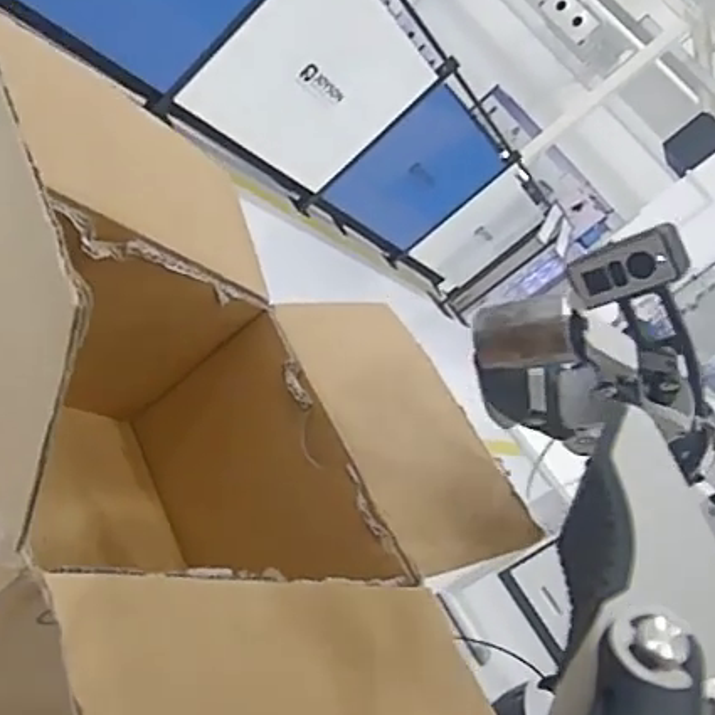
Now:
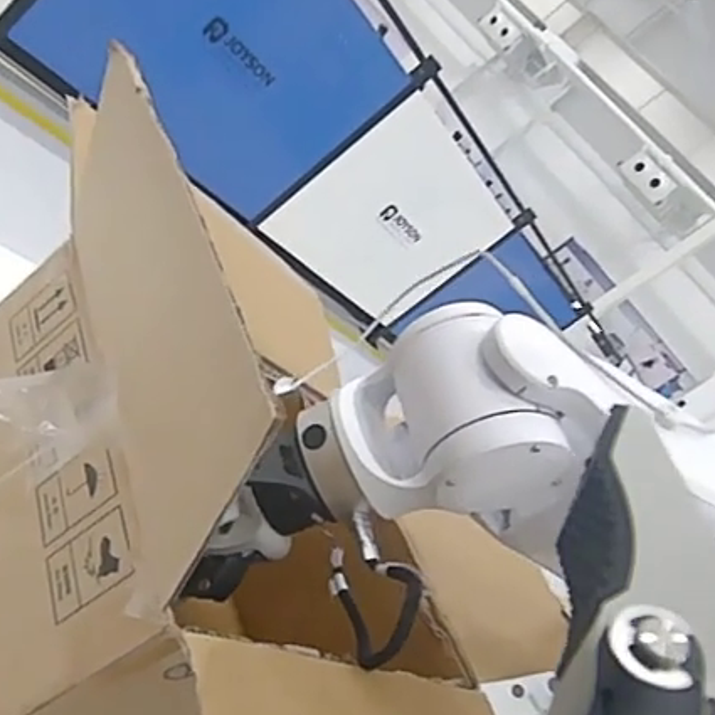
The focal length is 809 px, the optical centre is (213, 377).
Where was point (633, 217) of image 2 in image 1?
[556, 59]
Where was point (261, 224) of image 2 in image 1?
[176, 95]
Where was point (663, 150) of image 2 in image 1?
out of view
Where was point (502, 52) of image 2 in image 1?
out of view
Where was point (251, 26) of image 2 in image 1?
out of view
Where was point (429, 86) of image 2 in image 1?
out of view
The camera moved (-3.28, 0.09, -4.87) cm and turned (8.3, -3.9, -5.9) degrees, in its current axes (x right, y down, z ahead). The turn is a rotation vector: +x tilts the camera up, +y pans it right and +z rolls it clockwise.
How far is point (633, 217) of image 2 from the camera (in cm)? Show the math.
In image 1: (556, 59)
Lens distortion: small
Without the rotation = (556, 59) rotated by (-8.3, 3.9, 5.9) degrees = (632, 218)
Parallax in x = 632 - 633 = -1 px, too small to triangulate
Depth by eye ≈ 737.5 cm
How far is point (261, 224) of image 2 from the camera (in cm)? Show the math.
In image 1: (176, 95)
Lens distortion: small
Without the rotation = (176, 95) rotated by (-8.3, 3.9, 5.9) degrees = (254, 221)
Parallax in x = 254 - 261 = -7 px, too small to triangulate
Depth by eye ≈ 369.9 cm
